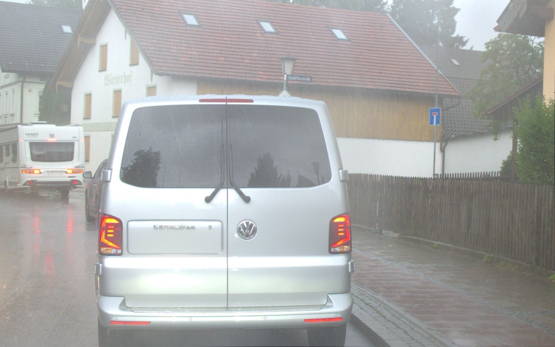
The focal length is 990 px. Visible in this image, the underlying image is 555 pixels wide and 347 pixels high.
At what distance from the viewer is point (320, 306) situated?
669cm

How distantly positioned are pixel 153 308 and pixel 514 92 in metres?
32.2

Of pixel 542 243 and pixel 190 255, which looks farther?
pixel 542 243

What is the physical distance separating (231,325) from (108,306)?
2.71 feet

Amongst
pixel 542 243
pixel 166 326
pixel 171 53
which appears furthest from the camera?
pixel 171 53

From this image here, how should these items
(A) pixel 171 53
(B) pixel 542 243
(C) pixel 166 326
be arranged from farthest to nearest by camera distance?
(A) pixel 171 53 > (B) pixel 542 243 > (C) pixel 166 326

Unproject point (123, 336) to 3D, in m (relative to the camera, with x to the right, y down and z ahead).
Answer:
(-1.00, 1.09, 6.51)

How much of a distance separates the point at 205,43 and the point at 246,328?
3755cm

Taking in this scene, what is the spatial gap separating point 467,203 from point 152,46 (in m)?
28.7

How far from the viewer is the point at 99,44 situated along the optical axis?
162ft

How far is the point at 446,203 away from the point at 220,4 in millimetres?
33531

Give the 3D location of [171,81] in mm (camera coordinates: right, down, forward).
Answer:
(-4416, -3707, 41997)

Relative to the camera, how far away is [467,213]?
14.7 meters

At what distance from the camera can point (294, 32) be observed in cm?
4713

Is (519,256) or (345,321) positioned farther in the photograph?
(519,256)

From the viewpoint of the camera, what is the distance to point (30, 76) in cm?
6478

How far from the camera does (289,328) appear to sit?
657 centimetres

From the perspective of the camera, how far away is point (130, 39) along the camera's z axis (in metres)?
45.9

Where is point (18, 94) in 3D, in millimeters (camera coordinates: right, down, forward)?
(-17594, -5125, 67887)

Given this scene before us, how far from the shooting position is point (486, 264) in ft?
44.5

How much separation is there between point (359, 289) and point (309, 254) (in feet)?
1.34

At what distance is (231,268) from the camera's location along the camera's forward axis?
262 inches

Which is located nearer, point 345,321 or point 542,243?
point 345,321
